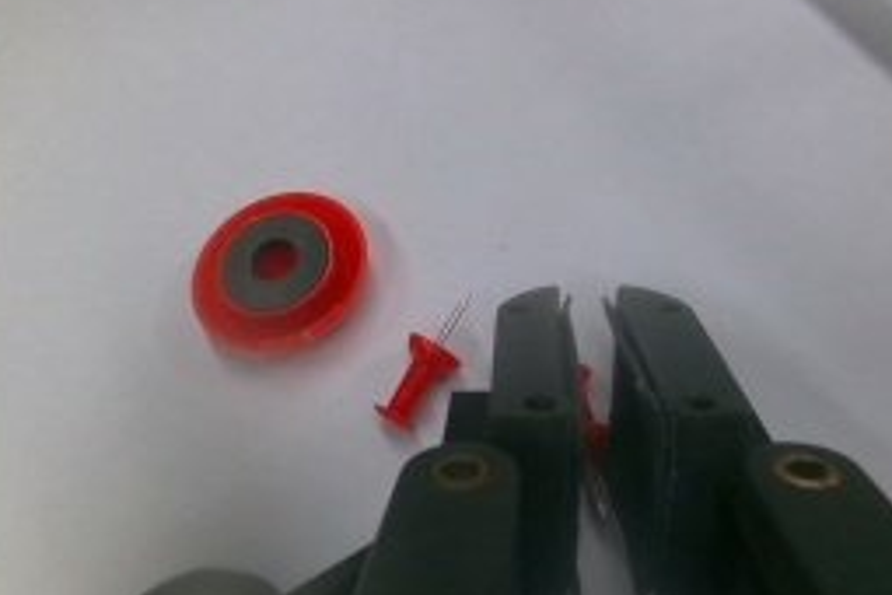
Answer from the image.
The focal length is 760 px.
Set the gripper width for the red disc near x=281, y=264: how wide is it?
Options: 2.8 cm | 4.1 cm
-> 2.8 cm
